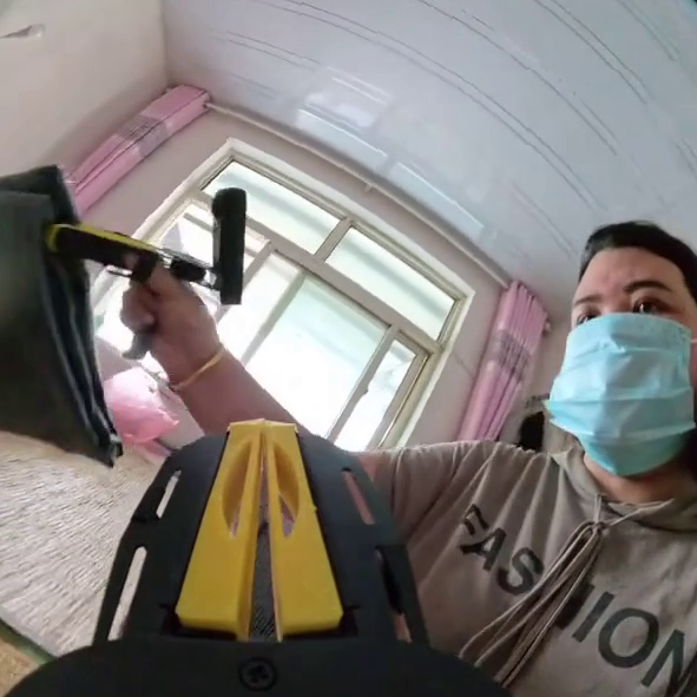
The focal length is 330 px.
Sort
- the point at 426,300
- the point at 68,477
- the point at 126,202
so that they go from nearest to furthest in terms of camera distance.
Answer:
1. the point at 68,477
2. the point at 126,202
3. the point at 426,300

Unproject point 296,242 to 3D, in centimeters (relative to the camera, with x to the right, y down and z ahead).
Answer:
(-48.2, -107.7, 328.9)

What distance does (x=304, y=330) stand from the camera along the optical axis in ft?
10.320

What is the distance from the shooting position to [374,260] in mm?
3533

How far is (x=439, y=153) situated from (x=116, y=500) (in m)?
3.451

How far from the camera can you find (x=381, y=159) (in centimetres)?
311.6

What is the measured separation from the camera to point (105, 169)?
2322 millimetres

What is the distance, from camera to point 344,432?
302.3cm

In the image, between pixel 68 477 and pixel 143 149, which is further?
pixel 143 149

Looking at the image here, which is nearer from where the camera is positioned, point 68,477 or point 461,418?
point 68,477

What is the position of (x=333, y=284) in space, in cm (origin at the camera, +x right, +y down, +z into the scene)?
(-13.6, -62.1, 326.5)

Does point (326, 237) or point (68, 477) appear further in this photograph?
point (326, 237)

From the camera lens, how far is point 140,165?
2684 mm

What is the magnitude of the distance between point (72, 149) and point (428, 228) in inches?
143.33

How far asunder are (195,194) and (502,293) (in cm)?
342.1

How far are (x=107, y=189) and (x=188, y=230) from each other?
0.915 metres

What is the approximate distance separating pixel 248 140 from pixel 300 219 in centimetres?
103.8

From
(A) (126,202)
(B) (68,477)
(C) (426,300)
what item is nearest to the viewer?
(B) (68,477)

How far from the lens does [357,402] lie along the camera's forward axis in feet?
10.191

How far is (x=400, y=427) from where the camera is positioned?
3.074m

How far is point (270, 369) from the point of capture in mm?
2948

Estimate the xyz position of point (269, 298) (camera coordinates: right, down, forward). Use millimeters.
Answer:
(-728, -482, 3095)

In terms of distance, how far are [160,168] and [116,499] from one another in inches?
124.81
